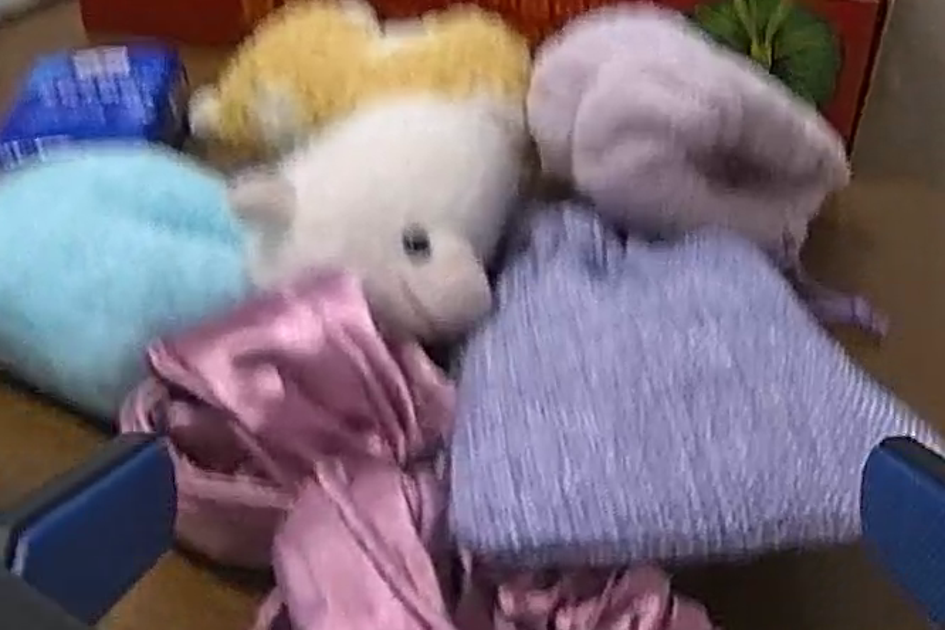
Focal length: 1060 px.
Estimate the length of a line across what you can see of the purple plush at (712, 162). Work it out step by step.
Physical size ≈ 8.9 cm
Endpoints: (547, 44), (806, 229)
Apparent size = sqrt((806 - 547)^2 + (229 - 44)^2) = 318 px
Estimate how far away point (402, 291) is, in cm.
24.1
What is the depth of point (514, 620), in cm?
15.8
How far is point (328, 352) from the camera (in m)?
0.190
